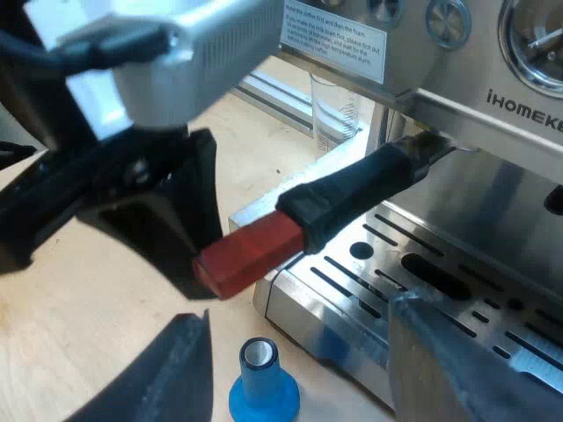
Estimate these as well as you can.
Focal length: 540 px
**Is the distance from the camera to the point at (142, 68) greater than the distance to the blue tamper seen at (262, 387)? Reply YES or NO.**
NO

**Is the distance from the camera to the drip tray seen at (440, 290) greater than the distance to the point at (489, 381)? Reply YES or NO.**
YES

**Is the distance from the camera to the point at (393, 29) greater than the distance to the point at (84, 118)? Reply YES or NO.**
YES

